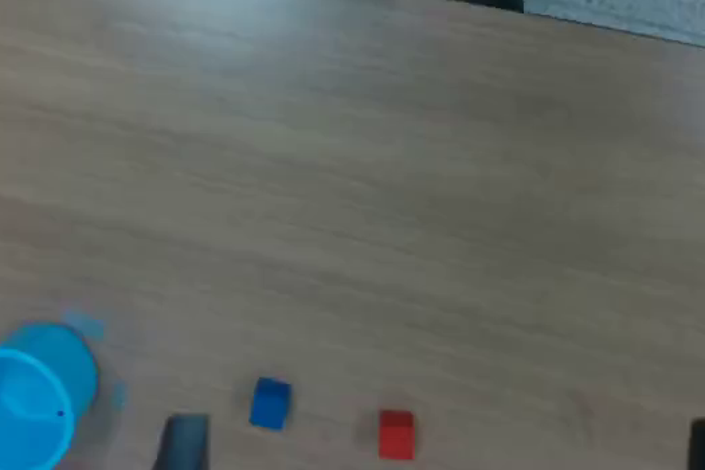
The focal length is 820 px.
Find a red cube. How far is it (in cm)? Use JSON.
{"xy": [396, 423], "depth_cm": 60.6}
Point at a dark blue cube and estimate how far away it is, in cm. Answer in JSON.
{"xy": [270, 403], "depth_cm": 60.6}
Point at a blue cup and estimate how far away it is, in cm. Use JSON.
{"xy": [16, 396], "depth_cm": 65.6}
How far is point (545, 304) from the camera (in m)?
0.595
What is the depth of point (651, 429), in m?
0.600
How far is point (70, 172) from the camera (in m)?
0.625
